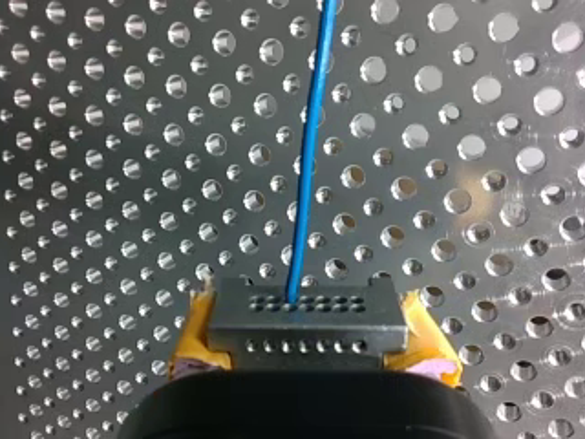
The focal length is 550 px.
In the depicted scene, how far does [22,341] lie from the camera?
30.7cm

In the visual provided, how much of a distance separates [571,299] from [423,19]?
0.371ft

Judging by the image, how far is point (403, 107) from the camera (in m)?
0.201

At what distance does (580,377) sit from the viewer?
0.678 feet

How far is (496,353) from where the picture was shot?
21.5 centimetres

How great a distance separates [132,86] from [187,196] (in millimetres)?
51

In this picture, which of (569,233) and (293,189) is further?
(293,189)

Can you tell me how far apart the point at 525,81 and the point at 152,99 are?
0.146 m

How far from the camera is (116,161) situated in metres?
0.250

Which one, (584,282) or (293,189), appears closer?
(584,282)

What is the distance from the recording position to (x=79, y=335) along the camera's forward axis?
29.1 centimetres

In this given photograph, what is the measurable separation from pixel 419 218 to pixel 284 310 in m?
0.101

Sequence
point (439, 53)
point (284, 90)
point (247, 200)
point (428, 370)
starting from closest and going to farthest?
point (428, 370) < point (439, 53) < point (284, 90) < point (247, 200)

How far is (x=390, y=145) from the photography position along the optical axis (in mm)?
206

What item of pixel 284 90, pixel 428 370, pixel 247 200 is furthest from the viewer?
pixel 247 200

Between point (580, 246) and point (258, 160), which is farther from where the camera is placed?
point (258, 160)

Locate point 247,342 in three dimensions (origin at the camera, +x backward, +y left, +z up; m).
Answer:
(-0.122, 0.010, -0.028)

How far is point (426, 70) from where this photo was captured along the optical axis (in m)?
0.194

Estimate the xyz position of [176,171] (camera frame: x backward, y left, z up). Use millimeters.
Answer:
(-241, 51, 21)

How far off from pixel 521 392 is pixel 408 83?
5.05 inches

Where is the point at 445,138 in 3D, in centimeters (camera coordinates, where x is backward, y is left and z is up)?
(-19.8, -5.5, 2.9)

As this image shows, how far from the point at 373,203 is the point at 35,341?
0.679 feet

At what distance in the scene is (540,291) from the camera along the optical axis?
7.98 inches
